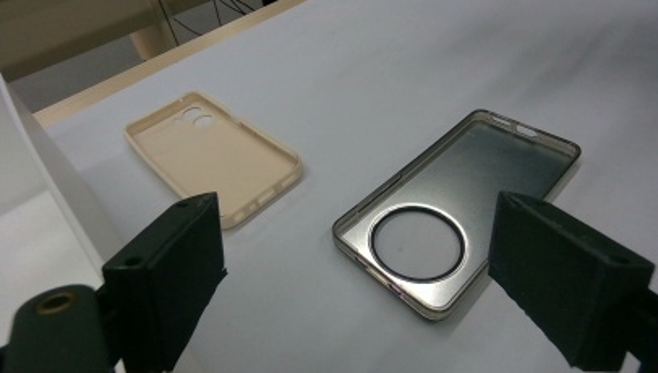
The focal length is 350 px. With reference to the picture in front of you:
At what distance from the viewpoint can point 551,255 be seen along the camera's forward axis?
0.246 feet

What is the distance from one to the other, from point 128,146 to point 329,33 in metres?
0.266

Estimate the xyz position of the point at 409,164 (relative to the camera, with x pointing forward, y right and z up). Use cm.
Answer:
(25.4, 5.8, 1.6)

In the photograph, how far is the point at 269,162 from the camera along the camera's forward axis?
0.273 meters

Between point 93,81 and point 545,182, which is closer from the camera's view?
point 545,182

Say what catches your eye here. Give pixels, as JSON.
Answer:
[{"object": "dark ring", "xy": [417, 242]}]

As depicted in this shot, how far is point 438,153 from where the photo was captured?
264mm

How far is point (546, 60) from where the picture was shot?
1.103ft

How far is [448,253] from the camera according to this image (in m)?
0.203

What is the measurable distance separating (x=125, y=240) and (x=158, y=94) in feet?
0.648

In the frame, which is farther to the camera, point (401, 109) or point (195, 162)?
point (401, 109)

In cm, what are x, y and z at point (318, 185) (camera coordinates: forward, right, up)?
(25.3, -0.8, 0.1)

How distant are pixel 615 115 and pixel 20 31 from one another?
1.738 metres

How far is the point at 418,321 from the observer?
17.8 cm

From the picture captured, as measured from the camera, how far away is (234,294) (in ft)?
0.651

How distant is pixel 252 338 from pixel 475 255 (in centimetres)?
13.1

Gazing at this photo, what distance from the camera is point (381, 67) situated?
0.362 m

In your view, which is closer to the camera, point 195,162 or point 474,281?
point 474,281
